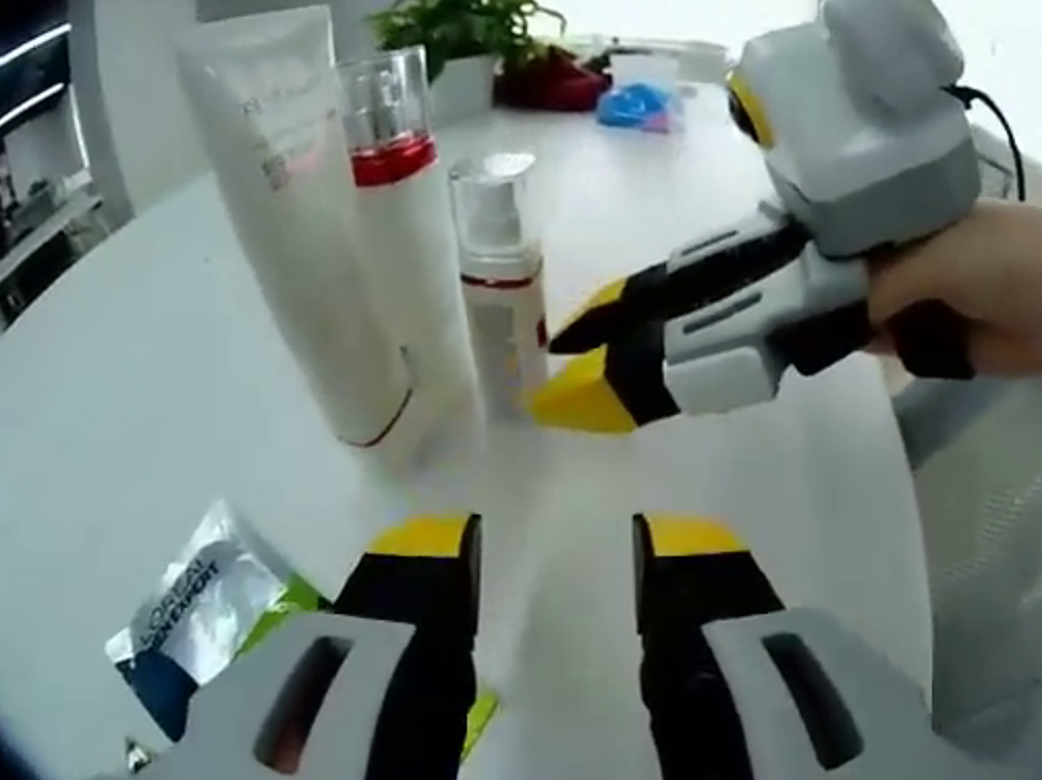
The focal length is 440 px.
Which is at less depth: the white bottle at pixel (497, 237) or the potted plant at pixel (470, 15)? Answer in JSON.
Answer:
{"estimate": "white bottle"}
